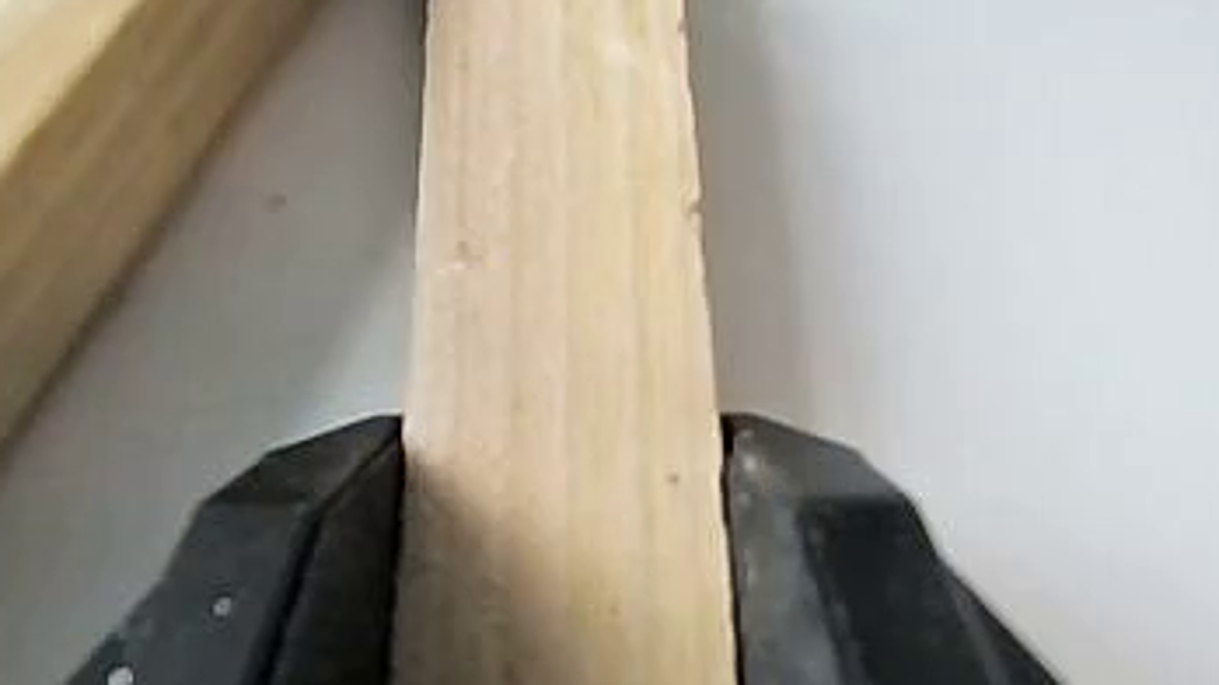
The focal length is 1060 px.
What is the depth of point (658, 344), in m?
0.099
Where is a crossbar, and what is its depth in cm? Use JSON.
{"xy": [550, 117], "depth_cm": 11.1}
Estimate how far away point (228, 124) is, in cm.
12.5
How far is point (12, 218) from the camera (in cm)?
9.4
